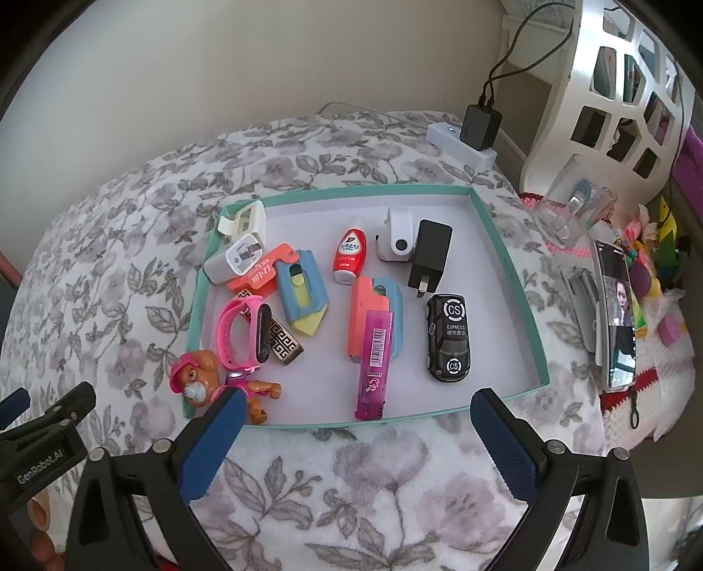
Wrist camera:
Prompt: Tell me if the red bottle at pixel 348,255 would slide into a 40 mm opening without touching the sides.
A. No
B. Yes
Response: B.

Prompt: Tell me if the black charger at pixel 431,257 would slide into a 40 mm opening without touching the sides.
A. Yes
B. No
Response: A.

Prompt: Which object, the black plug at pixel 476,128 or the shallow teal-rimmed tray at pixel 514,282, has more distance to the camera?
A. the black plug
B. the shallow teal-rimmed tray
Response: A.

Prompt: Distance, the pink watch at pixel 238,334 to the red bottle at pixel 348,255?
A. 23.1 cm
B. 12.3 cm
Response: B.

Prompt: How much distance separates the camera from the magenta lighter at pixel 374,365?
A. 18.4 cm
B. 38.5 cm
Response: A.

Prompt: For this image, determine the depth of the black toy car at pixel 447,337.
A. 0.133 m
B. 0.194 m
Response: B.

